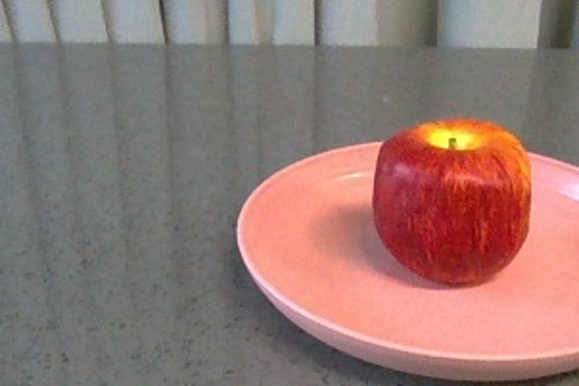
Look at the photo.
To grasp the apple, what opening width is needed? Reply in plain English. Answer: About 66 mm, judging by the image.
